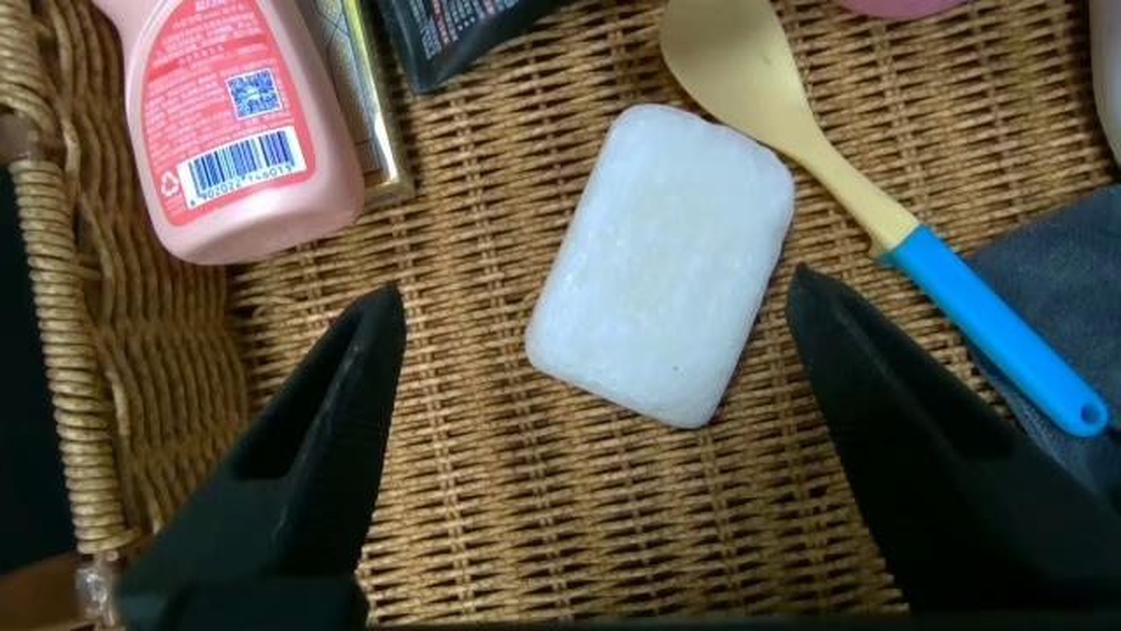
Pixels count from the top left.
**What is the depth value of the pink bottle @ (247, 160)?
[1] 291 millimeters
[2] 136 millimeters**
2

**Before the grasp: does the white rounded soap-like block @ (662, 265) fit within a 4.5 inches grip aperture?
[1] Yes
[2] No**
1

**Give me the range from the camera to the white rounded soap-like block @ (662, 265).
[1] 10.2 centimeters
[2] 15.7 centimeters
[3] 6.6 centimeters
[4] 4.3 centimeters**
2

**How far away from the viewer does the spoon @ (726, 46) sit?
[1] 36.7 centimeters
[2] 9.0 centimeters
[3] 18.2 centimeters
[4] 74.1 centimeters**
3

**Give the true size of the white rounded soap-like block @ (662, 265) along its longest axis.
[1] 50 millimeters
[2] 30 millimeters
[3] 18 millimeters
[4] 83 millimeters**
4

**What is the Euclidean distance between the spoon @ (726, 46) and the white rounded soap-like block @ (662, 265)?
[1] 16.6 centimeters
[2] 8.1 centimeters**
2

